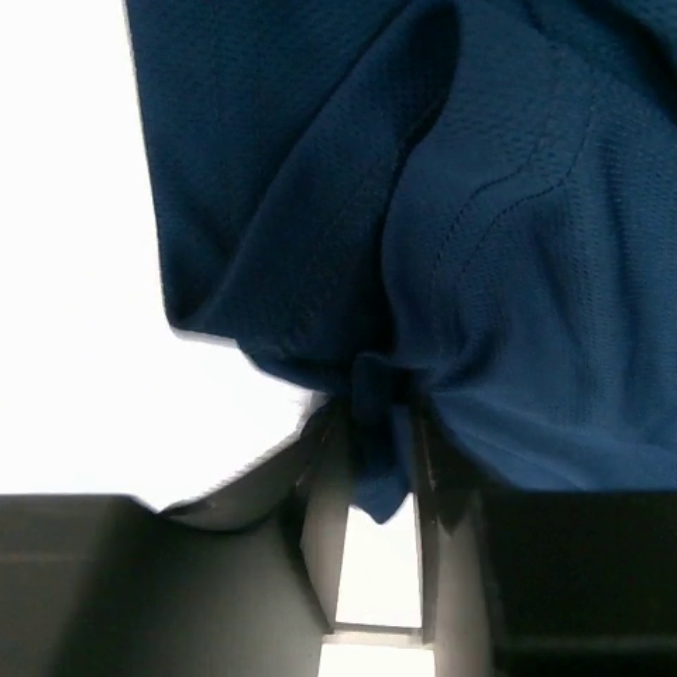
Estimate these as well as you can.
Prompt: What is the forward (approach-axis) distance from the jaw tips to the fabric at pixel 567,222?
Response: 0.8 cm.

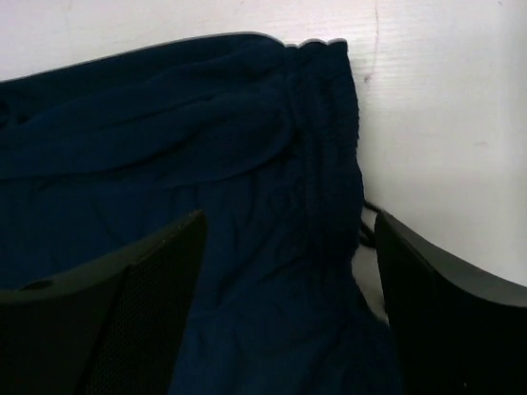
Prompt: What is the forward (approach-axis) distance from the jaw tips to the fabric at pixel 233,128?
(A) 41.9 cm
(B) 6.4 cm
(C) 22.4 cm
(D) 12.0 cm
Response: D

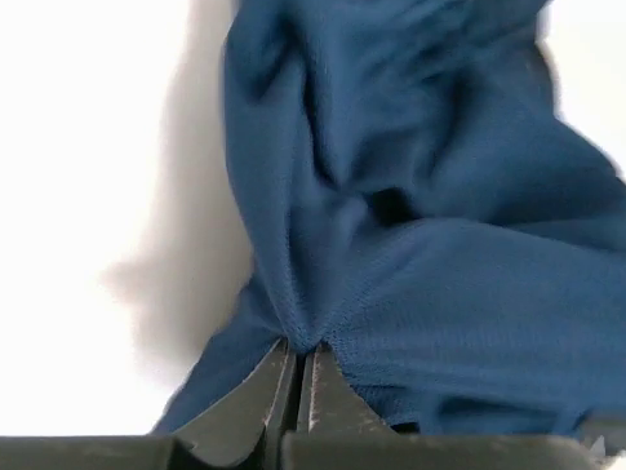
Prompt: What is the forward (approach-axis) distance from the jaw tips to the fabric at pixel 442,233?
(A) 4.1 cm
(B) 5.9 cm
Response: B

